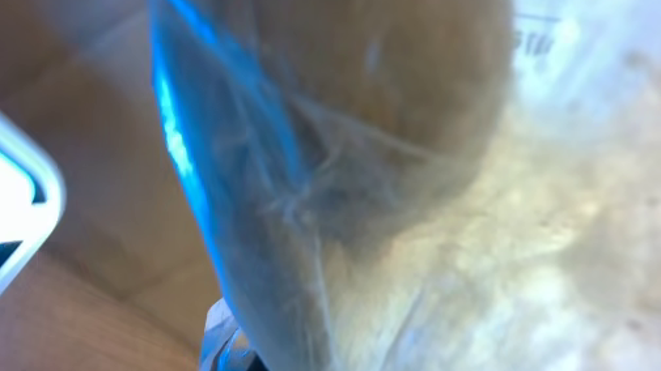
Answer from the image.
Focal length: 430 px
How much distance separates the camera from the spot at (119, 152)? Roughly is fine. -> 0.23 m.
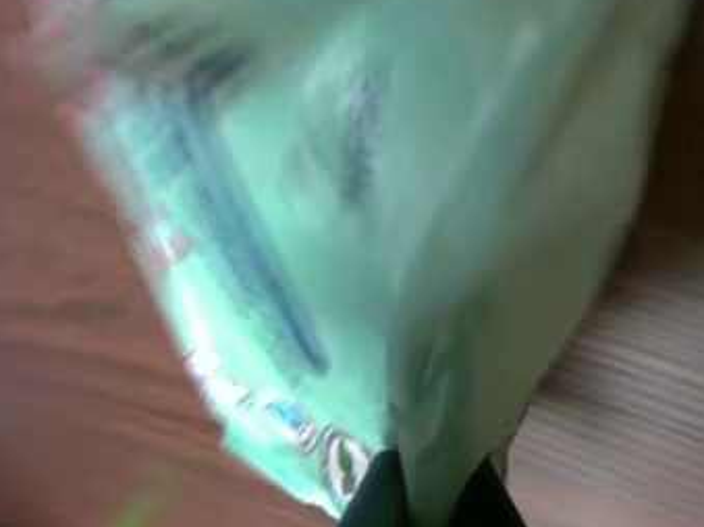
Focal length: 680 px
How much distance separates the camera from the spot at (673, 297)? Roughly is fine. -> 0.09 m.
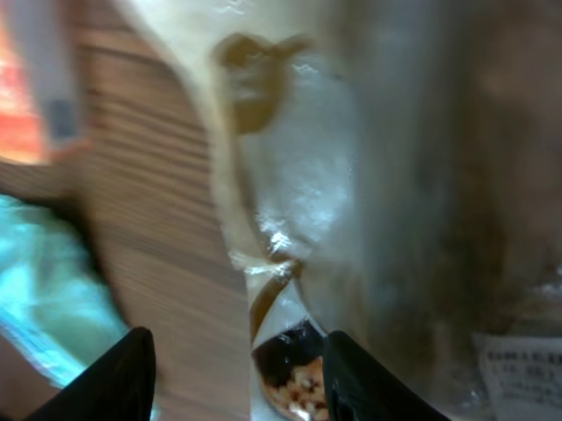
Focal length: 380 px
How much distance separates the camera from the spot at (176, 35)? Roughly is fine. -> 0.10 m.
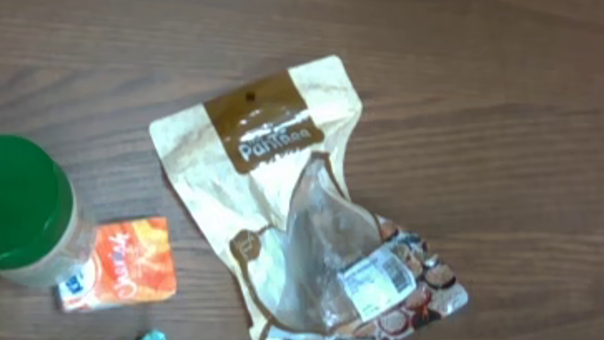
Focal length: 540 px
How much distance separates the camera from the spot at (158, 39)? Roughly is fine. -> 0.39 m.
